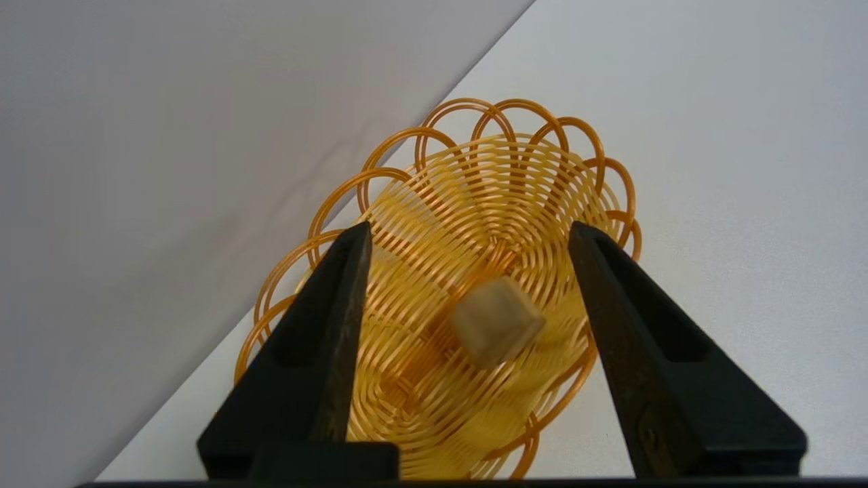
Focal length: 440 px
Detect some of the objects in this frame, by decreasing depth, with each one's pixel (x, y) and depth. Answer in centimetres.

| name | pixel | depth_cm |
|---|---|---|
| yellow wicker basket | [479, 192] | 20.5 |
| wooden block | [496, 320] | 17.9 |

